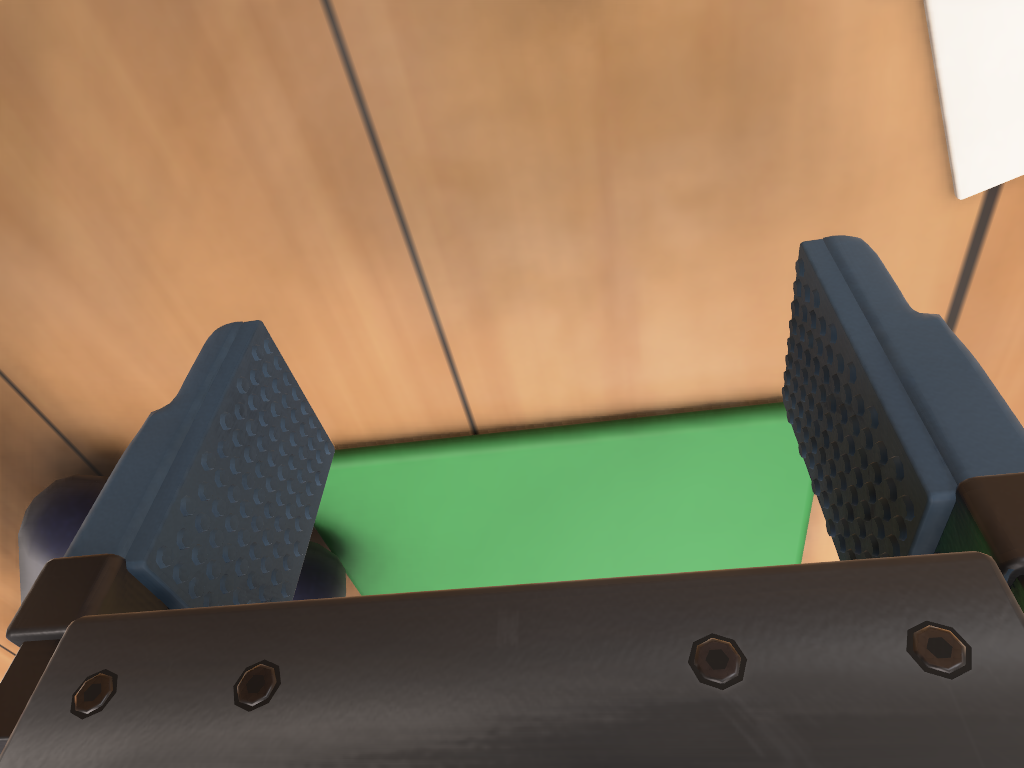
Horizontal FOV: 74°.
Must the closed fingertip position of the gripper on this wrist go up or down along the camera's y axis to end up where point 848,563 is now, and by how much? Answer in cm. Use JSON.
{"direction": "down", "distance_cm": 2.1}

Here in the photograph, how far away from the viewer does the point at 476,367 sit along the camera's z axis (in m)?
0.20

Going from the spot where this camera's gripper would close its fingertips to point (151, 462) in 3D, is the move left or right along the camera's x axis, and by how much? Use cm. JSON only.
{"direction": "left", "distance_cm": 5.8}

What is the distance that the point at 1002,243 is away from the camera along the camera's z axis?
168mm

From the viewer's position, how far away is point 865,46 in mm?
138

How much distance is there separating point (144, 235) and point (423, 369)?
82mm

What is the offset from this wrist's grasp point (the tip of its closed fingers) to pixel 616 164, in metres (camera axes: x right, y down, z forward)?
(0.020, -0.046, 0.026)

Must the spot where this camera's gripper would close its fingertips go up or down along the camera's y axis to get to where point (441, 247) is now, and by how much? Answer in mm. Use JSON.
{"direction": "up", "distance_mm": 30}

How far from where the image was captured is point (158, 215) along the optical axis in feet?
0.56

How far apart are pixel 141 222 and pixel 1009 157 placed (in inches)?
8.08

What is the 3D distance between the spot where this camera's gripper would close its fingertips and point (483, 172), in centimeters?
5.4

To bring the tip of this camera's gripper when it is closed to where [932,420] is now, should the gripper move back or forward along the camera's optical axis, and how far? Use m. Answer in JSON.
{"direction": "back", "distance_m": 0.052}

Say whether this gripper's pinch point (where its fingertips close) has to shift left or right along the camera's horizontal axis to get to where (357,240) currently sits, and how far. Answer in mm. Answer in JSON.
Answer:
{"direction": "left", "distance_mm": 43}

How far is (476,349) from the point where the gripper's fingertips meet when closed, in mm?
69

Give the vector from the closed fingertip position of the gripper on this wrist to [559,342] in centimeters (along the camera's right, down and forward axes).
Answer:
(1.0, -0.7, 6.4)

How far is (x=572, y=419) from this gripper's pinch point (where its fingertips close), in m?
0.09

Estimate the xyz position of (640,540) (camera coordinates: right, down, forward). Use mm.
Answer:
(47, 58, 250)

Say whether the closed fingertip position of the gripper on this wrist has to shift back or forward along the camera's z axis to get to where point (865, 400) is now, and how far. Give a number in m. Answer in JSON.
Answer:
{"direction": "back", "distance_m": 0.042}

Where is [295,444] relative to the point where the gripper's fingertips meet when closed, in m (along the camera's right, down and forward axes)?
(-0.046, 0.016, 0.000)
